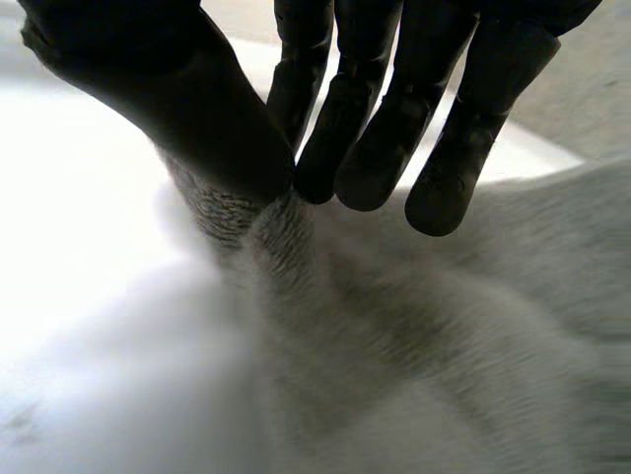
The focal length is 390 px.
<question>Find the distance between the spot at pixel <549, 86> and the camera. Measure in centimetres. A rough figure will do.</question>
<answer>59 centimetres.</answer>
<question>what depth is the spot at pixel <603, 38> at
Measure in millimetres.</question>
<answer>532 millimetres.</answer>
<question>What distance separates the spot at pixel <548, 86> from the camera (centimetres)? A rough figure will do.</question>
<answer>60 centimetres.</answer>
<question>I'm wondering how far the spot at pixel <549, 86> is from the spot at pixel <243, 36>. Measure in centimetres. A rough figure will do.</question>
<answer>48 centimetres.</answer>
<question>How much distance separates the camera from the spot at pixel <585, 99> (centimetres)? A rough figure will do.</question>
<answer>56 centimetres.</answer>
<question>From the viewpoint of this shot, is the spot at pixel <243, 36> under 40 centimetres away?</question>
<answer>No.</answer>
